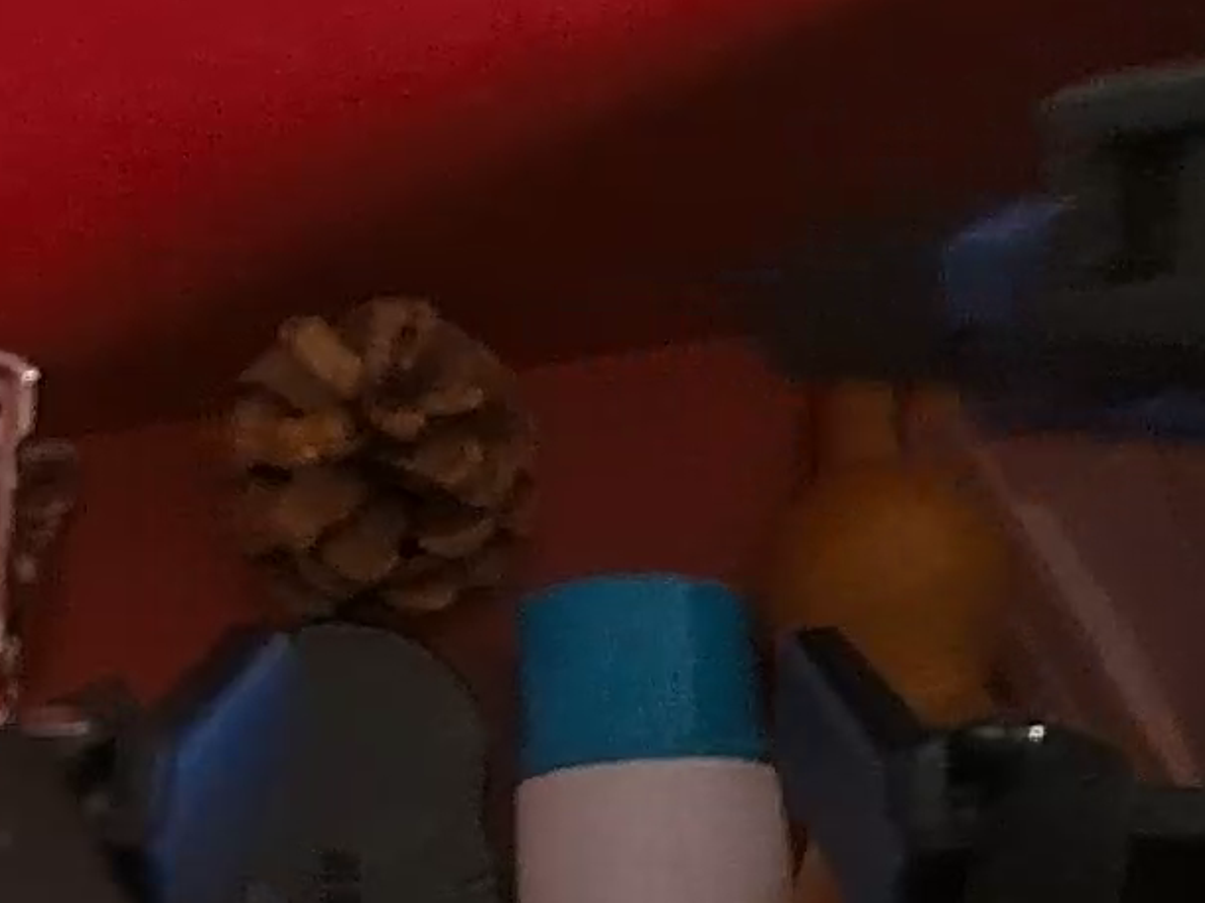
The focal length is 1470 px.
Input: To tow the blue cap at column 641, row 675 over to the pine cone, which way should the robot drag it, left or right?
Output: Left
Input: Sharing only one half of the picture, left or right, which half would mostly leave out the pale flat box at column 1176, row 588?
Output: Left
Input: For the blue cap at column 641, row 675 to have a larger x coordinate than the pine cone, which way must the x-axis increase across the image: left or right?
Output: Right
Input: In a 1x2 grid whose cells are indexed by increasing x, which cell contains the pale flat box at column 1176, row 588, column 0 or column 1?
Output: Column 1
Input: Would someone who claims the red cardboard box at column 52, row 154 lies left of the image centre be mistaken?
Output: No
